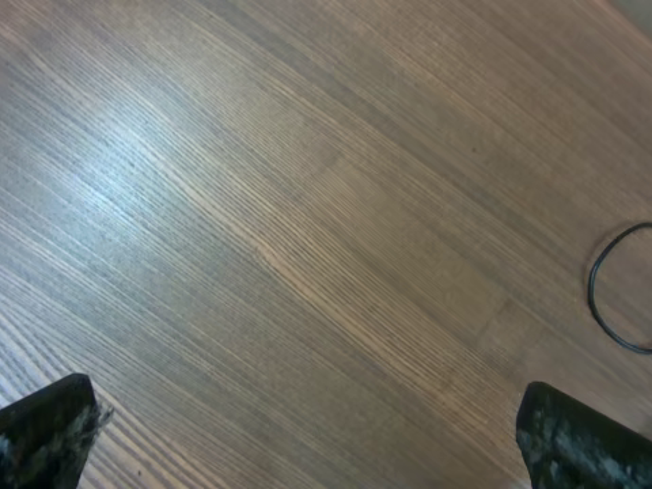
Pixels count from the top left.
1. From the viewpoint of this shot, is the surface at column 69, row 397 under 0.13 meters away? True or false?
true
2. How far back from the lens is the surface at column 91, row 329, in m?
0.268
3. Quick one: depth of the surface at column 41, row 292, in m?
0.265
4. Compare the depth of the surface at column 529, row 155 and the surface at column 50, row 87. Which is farther?
surface at column 529, row 155
